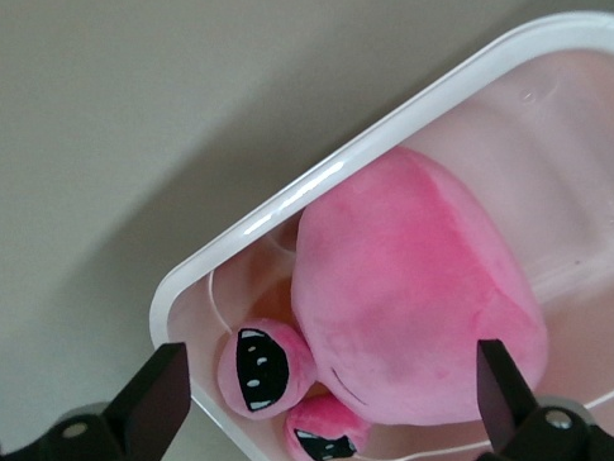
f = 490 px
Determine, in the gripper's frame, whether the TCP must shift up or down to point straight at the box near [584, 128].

Up.

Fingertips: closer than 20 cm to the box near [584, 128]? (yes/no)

No.

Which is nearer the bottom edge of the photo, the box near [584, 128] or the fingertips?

The fingertips.

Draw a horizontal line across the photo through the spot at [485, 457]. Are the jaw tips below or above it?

Above.

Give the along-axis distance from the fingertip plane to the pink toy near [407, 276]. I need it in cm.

9.4 cm.

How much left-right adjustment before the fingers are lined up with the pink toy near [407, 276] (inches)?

1.3 in to the right.

